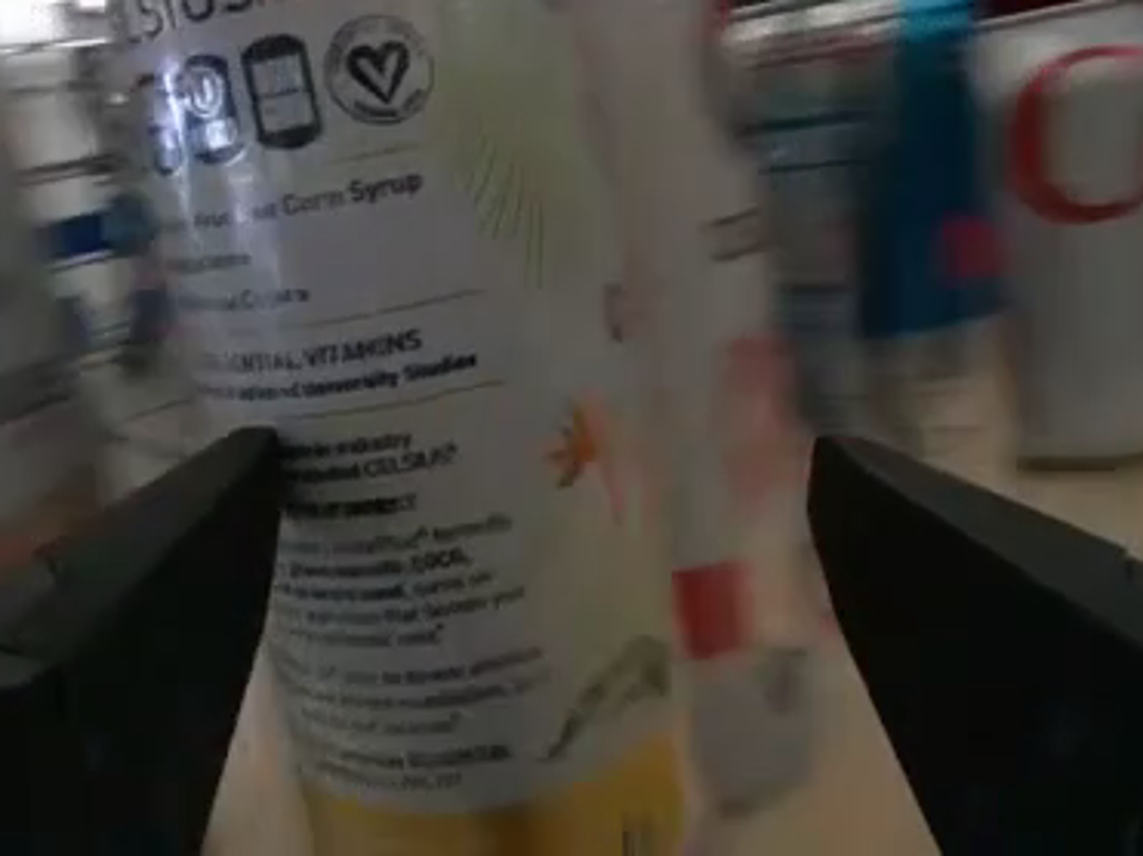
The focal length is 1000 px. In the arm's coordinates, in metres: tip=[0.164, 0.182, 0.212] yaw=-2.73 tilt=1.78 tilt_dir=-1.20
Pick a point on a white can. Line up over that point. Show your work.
White can: pixel (414, 334)
Spot straight below the gripper: (573, 485)
Gap right in the picture ≈ -0.013 m
Gap up in the picture ≈ -0.006 m, after correcting for the viewing angle (in raw pixels, the point is above the landing spot)
Picture right, in the arm's axes = (cos(yaw), sin(yaw)) = (cos(-2.73), sin(-2.73)) = (-0.916, -0.400)
Picture up, in the arm's axes = (-sin(yaw), cos(yaw)) = (0.400, -0.916)
Move = gap right × picture right + gap up × picture up = -0.013 × (-0.916, -0.400) + (-0.006) × (0.400, -0.916) = (0.010, 0.011) m
Goal = tip + move = (0.164, 0.182) + (0.010, 0.011) = (0.174, 0.193) m
Length of the move = √(0.010² + 0.011²) = 0.015 m
Lined up before moving (within 0.02 m)? 0.015 < 0.02, so yes
